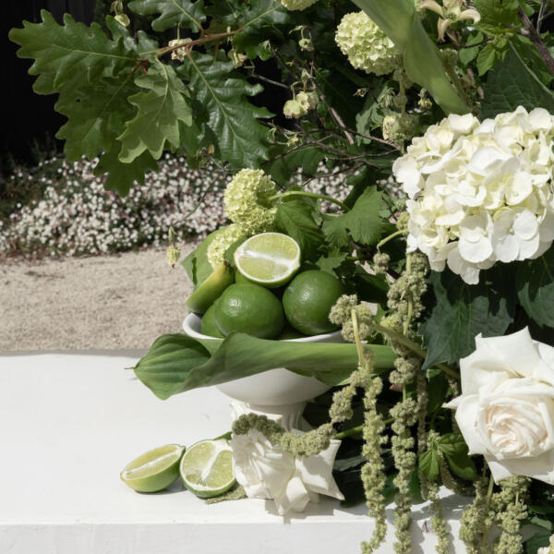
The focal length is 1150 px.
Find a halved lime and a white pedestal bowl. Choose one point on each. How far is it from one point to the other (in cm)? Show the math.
Halved lime: pixel (268, 258), depth ≈ 105.8 cm
White pedestal bowl: pixel (271, 382), depth ≈ 102.7 cm
Difference across the image ≈ 11.1 cm
Depth difference = 105.8 − 102.7 = 3.1 cm
Straight-line distance = √(difference across the image² + depth difference²) = √(11.1² + 3.1²) = 11.5 cm
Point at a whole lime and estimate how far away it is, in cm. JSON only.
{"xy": [249, 311], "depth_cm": 100.3}
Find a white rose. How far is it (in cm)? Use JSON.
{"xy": [283, 472], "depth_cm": 100.8}
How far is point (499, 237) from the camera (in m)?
0.872
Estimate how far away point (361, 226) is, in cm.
105.3
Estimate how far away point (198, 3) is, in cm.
114.4
